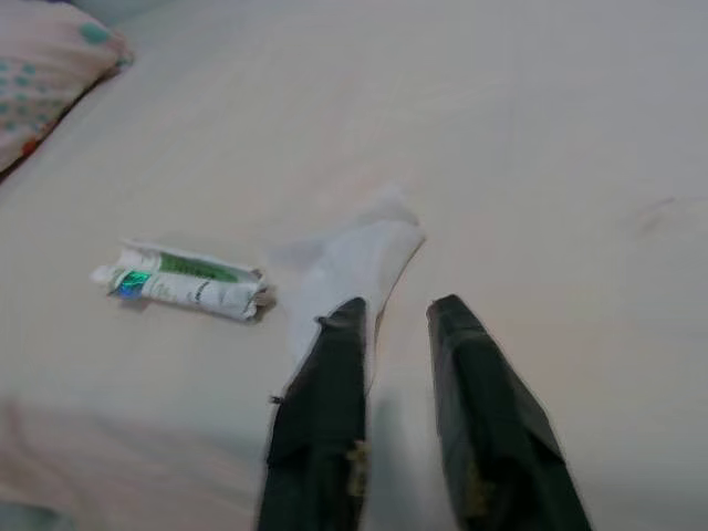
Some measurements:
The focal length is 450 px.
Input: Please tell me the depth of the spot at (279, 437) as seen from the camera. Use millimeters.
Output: 70 mm
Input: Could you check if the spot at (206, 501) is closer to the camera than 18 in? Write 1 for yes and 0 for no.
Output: 1
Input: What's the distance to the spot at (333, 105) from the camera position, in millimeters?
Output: 369 mm
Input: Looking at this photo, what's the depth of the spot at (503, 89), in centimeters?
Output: 29.8 cm
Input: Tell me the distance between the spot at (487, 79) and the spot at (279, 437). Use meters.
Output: 0.308 m
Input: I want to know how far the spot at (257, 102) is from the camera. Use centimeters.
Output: 43.1 cm
